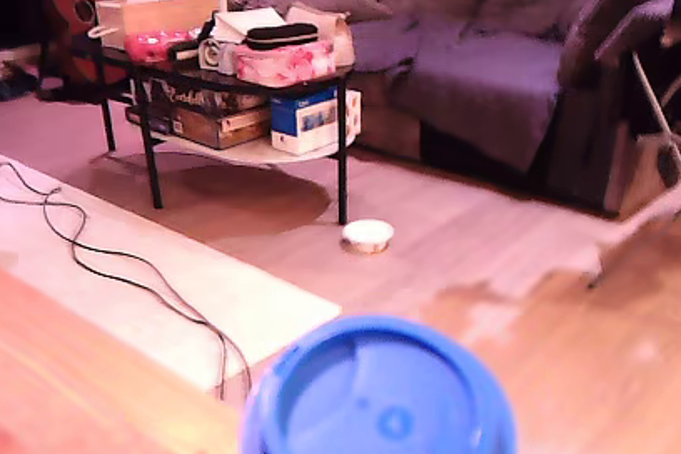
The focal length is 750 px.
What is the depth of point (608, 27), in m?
2.15
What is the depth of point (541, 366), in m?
1.64
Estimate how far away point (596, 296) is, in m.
1.91
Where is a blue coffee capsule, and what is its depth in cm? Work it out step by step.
Position in the image: (379, 436)
Endpoints: (241, 443), (514, 443)
Size in pixels = 514 - 241 = 273 px
Physical size ~ 3.6 cm
Depth = focal length * physical size / size in pixels = 750 * 3.6 / 273 = 9.9 cm
